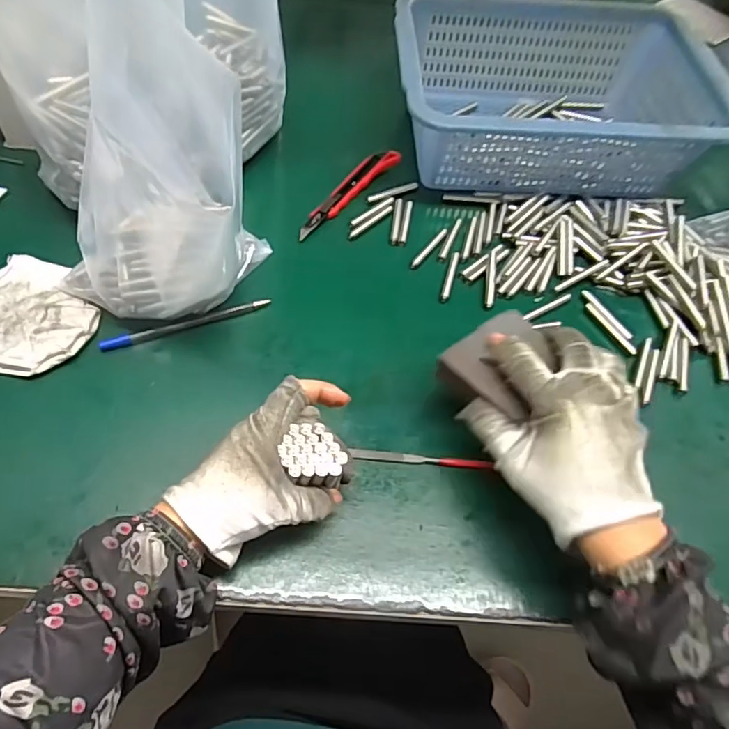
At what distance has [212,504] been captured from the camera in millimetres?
292

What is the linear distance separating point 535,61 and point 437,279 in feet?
1.115

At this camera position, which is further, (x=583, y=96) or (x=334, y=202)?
(x=583, y=96)

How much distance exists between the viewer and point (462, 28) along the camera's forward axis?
0.644 meters

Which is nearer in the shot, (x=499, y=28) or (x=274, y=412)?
(x=274, y=412)

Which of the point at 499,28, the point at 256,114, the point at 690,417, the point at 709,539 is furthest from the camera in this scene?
the point at 499,28

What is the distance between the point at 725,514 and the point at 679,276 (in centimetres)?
21.3

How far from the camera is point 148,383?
0.401 metres

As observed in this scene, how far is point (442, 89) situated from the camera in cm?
67.4

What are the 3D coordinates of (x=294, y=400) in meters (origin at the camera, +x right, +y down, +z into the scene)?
(-0.045, 0.023, 0.330)

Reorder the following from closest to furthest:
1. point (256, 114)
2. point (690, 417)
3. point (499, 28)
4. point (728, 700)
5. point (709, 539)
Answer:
1. point (728, 700)
2. point (709, 539)
3. point (690, 417)
4. point (256, 114)
5. point (499, 28)

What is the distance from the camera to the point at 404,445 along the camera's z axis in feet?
1.324

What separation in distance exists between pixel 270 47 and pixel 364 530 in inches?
17.60

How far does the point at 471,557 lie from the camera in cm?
35.7

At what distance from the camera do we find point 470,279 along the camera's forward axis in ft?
1.665

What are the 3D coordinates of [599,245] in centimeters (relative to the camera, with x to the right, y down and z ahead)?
(21.6, -10.8, 53.9)

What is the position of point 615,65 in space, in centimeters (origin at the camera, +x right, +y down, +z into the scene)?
(28.1, -33.8, 68.1)

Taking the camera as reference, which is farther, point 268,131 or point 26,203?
point 268,131

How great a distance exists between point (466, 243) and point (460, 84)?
0.845 feet

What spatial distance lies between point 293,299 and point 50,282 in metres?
0.214

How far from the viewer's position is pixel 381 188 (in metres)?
0.569

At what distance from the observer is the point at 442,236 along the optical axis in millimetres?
537

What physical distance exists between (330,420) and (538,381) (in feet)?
0.487
